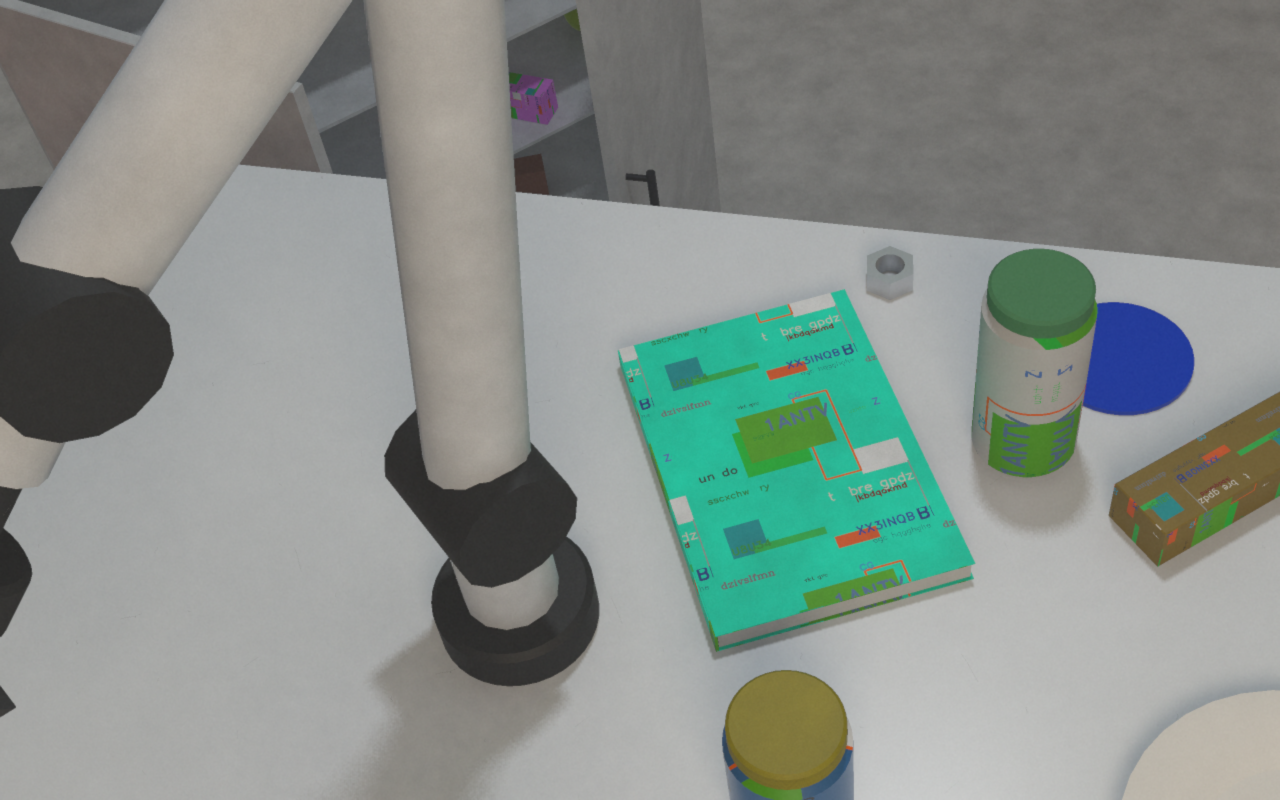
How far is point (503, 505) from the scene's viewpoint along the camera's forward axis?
0.86 meters

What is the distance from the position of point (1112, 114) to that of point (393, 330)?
1.69 meters

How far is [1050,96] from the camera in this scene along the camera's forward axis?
101.67 inches

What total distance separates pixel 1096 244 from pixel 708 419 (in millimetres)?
1458

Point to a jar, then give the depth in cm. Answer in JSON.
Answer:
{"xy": [1033, 361], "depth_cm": 94.5}

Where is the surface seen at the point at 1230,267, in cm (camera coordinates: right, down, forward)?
(41.0, -9.2, 113.1)

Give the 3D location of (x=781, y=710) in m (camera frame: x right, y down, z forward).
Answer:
(0.073, 0.160, 0.840)

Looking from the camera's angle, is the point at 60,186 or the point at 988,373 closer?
the point at 60,186

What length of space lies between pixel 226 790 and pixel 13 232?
0.41 metres

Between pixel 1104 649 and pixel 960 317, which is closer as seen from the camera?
pixel 1104 649

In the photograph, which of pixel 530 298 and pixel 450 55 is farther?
pixel 530 298

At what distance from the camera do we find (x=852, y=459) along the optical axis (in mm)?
1040

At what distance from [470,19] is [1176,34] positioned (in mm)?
2235

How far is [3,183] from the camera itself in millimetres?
2725

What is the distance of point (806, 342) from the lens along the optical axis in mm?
1106

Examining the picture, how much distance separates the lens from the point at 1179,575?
0.98 m

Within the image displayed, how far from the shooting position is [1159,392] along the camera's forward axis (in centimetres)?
106.4

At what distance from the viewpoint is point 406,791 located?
0.95 m
